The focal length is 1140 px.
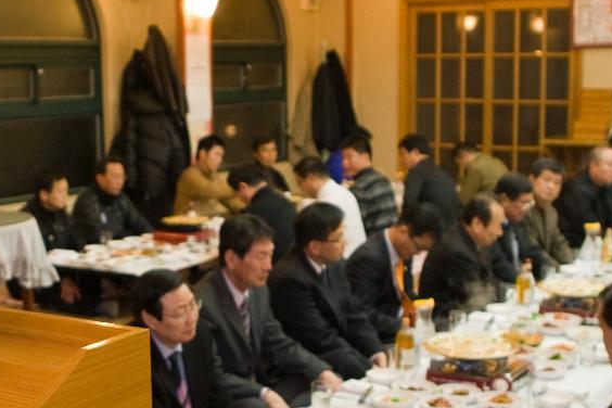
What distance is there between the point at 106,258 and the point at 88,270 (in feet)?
0.44

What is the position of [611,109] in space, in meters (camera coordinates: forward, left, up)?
(11.54, -2.98, 0.92)

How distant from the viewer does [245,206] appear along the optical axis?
8013mm

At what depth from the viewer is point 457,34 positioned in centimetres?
1240

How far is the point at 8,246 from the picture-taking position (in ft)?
22.1

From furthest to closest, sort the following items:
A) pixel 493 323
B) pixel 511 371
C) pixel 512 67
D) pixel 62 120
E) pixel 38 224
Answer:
1. pixel 512 67
2. pixel 62 120
3. pixel 38 224
4. pixel 493 323
5. pixel 511 371

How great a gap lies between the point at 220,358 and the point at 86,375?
9.54ft

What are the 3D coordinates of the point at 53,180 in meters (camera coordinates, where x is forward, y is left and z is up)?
(7.32, 1.65, 0.15)

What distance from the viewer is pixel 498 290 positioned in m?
6.18

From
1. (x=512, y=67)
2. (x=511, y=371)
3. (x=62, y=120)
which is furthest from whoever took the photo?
(x=512, y=67)

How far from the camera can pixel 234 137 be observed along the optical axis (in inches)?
458

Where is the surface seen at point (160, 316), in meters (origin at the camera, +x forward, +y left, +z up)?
(3.99, 0.52, -0.40)

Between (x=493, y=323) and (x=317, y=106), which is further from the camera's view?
(x=317, y=106)

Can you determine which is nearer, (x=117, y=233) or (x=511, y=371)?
(x=511, y=371)

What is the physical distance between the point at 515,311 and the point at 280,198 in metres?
2.34

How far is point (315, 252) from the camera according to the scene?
5312mm

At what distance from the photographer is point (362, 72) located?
41.9 feet

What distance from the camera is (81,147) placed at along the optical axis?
9651mm

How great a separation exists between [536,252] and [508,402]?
9.06 feet

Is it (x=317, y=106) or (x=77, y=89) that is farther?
(x=317, y=106)

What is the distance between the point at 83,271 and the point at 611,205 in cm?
367

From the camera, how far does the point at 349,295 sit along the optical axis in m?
5.67

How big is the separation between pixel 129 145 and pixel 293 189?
10.2 ft
